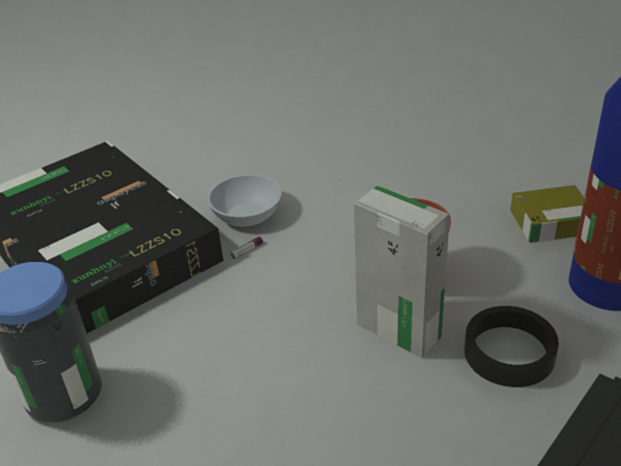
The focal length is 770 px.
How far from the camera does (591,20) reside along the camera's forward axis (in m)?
1.450

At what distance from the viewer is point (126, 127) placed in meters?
1.226

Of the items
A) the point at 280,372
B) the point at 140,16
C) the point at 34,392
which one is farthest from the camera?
the point at 140,16

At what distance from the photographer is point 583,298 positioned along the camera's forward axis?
2.812 feet

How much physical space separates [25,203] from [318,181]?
38.7 centimetres

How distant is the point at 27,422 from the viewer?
766 mm

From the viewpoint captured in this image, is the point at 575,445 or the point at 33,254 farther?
the point at 33,254

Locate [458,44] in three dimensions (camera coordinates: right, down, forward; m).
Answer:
(0.269, -0.343, 1.402)

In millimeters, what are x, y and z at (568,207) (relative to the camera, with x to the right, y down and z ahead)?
(317, -32, 950)

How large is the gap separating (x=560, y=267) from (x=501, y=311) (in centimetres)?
13.2

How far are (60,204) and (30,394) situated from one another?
0.309m

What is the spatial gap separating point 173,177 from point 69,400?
433mm

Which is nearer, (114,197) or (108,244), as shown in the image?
(108,244)

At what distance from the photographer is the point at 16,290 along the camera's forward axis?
2.283 ft

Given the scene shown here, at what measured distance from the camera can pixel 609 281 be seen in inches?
32.35

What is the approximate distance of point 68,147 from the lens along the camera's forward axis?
1.188m

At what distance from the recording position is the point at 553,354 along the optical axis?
2.516 feet

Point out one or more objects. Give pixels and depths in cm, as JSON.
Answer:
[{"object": "battery", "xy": [246, 248], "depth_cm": 95.3}, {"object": "jar", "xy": [46, 343], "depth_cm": 69.7}, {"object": "box", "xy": [401, 269], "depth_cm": 75.3}]
